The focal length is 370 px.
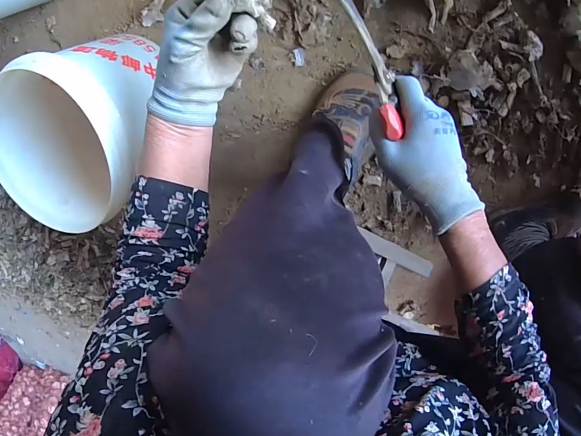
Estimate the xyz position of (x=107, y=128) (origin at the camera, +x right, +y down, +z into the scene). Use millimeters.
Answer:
(-195, -100, 354)

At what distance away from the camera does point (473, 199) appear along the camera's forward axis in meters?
0.31

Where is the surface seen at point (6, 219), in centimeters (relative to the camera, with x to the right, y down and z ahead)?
(-76.8, 0.3, 78.2)

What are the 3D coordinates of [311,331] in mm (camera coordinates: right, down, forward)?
(10, 46, 146)

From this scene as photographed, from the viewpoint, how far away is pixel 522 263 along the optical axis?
51.7 centimetres

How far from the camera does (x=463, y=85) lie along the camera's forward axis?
0.45 meters

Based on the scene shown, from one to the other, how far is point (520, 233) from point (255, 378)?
545 mm

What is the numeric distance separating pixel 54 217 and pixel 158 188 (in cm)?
26.9

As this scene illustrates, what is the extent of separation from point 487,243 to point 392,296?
0.46 meters

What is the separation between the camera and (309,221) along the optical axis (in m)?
0.23

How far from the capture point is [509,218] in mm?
548

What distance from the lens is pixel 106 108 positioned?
35.0 cm

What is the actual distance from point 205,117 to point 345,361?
259 millimetres

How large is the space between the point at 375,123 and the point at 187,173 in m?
0.18

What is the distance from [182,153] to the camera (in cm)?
32.0

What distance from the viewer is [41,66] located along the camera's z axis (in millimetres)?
313

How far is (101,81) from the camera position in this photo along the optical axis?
1.172 feet
